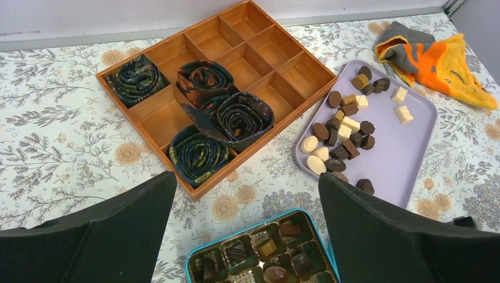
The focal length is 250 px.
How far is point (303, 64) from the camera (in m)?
0.519
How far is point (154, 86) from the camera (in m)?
0.401
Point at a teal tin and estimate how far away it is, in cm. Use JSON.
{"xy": [240, 266], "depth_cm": 34.9}
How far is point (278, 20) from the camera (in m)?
0.593
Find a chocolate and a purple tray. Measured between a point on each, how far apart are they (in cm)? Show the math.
Chocolate: at (320, 131), depth ≈ 46.3 cm
Purple tray: at (388, 164), depth ≈ 47.7 cm
Offset across the image ≈ 14.7 cm
Depth offset = 47.7 − 46.3 = 1.4 cm
Straight-line distance = √(offset across the image² + depth offset²) = √(14.7² + 1.4²) = 14.8 cm
